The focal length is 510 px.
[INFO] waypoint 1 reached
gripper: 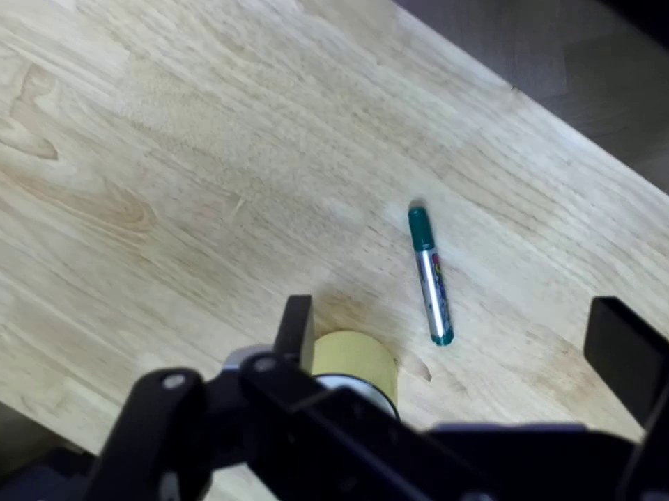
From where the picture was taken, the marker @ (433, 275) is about 40.6 centimetres away.
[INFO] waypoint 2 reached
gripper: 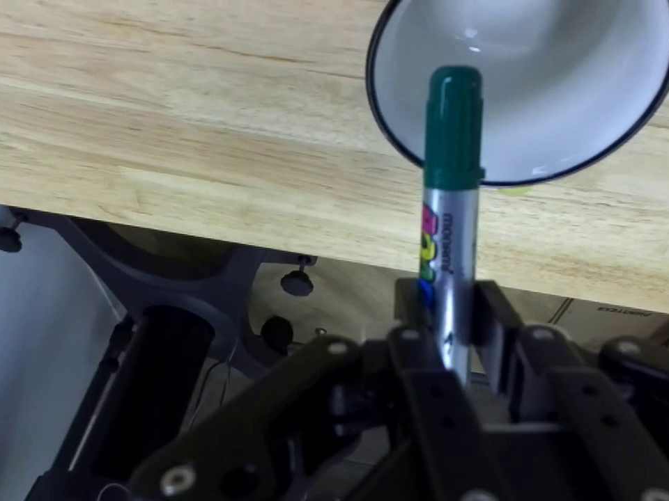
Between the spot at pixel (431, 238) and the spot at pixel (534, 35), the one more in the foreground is the spot at pixel (431, 238).
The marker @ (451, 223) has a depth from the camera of 15.4 centimetres.
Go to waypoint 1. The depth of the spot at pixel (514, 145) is 38.3 centimetres.
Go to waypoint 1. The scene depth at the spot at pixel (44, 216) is 45.7 centimetres.
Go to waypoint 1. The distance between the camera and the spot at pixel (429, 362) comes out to 44.8 centimetres.
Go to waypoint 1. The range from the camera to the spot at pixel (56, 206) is 45.2 centimetres.
